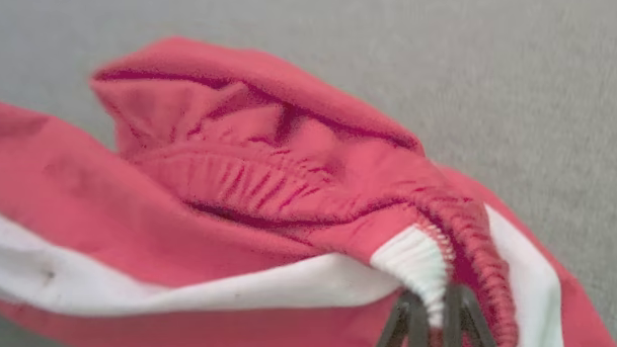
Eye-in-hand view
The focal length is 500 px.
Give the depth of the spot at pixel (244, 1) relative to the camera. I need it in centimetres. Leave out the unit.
34.2
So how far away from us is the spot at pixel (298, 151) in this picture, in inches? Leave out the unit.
6.0
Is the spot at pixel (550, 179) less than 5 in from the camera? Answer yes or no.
No.
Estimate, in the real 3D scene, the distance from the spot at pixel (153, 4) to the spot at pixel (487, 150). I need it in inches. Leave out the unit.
9.8
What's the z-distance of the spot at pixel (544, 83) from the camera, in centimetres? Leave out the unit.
22.9
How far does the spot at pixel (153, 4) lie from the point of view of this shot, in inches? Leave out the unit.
14.5
